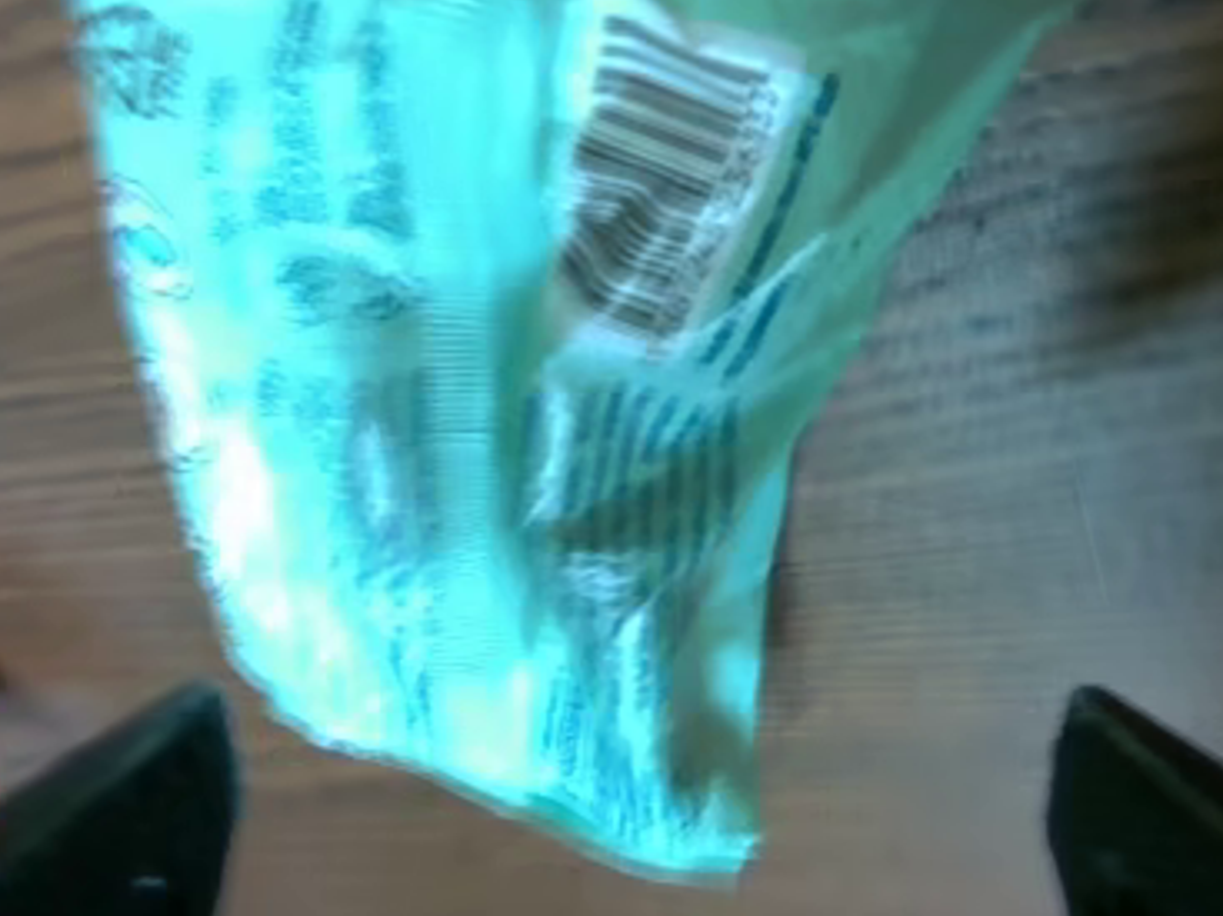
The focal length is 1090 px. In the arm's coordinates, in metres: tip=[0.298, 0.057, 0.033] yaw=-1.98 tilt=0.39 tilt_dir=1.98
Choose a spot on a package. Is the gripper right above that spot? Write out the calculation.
Package: at (561, 24)
Spot straight below the gripper: (735, 425)
Error right in the image ≈ -0.013 m
Error up in the image ≈ 0.053 m
Image right, in the arm's axes = (cos(yaw), sin(yaw)) = (cos(-1.98), sin(-1.98)) = (-0.398, -0.917)
Image up, in the arm's axes = (-sin(yaw), cos(yaw)) = (0.917, -0.398)
Move = error right × image right + error up × image up = -0.013 × (-0.398, -0.917) + 0.053 × (0.917, -0.398) = (0.054, -0.009) m
Target = tip + move = (0.298, 0.057) + (0.054, -0.009) = (0.352, 0.048) m
Length of the move = √(0.054² + (-0.009)²) = 0.055 m
Lined up (within 0.02 m)? 0.055 ≥ 0.02, so no
